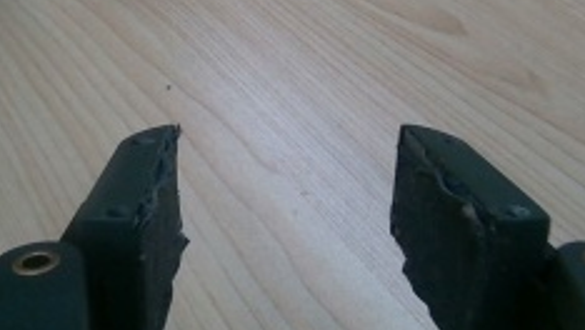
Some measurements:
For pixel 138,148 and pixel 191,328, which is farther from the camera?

pixel 191,328

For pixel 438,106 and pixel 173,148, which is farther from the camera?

pixel 438,106

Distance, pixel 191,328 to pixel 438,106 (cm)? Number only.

11.8

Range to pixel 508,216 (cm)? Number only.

7.5

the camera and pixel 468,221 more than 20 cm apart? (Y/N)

N

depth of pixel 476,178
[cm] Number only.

8.4

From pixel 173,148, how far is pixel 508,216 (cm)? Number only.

5.5

